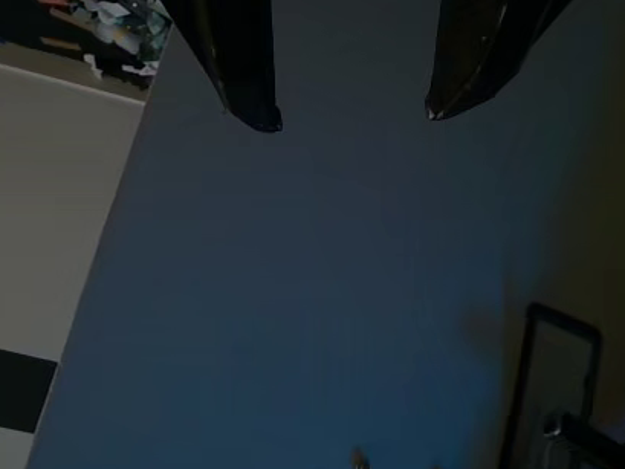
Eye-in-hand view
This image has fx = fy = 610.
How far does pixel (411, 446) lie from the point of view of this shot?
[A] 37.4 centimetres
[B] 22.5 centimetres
A
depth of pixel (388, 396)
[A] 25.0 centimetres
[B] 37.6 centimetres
B
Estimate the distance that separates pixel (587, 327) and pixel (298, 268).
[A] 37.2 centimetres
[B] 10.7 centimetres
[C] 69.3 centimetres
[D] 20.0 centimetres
D
